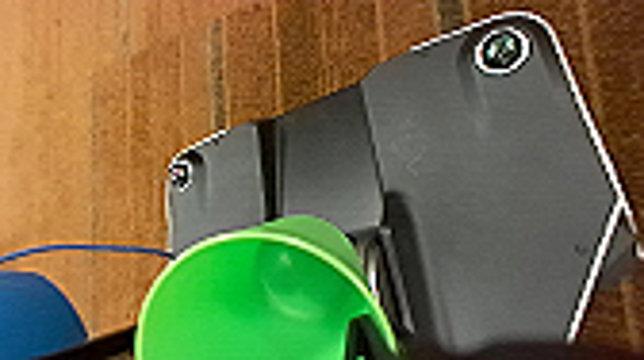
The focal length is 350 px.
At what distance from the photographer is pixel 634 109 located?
56.7 centimetres

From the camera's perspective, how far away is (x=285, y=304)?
18.5 centimetres

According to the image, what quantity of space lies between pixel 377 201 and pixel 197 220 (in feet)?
1.068

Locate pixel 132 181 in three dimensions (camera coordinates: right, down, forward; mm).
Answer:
(-625, 7, 1146)

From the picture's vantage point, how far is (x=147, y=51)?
114.4 centimetres

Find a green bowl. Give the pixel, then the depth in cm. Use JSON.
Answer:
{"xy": [258, 296], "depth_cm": 18.1}

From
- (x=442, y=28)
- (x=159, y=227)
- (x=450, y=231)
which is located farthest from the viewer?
(x=159, y=227)

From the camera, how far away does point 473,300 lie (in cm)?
38.6

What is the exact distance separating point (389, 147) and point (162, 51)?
959 mm

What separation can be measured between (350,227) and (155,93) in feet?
3.010

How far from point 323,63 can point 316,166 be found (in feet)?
1.266

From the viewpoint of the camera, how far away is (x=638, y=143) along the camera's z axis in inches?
22.17

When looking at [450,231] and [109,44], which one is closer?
[450,231]

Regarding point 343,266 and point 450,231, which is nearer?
point 343,266

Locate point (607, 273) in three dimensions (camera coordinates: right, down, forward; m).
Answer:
(0.284, 0.094, 0.343)

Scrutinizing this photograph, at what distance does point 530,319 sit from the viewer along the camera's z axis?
0.361 metres

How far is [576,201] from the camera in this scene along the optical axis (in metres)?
0.350

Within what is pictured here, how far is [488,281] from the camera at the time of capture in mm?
383
